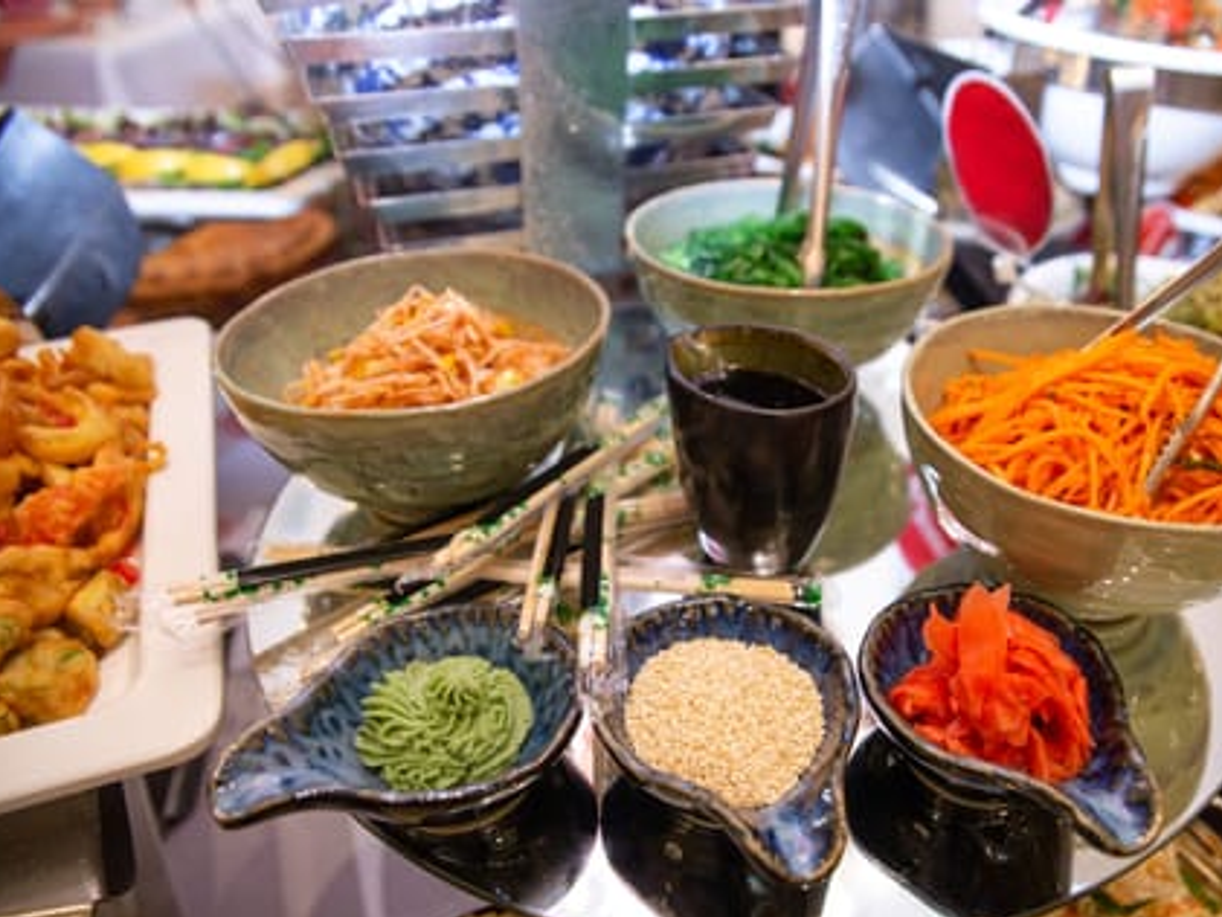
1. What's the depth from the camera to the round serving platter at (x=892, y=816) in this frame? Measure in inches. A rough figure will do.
18 in
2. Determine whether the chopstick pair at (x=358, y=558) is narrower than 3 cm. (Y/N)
Y
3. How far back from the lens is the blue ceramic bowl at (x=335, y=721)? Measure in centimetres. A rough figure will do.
43 cm
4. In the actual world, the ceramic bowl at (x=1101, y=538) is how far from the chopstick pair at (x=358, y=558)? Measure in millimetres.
337 mm
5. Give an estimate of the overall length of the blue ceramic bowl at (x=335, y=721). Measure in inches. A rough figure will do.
6 in
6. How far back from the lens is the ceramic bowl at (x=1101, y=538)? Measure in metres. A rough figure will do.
0.45 m
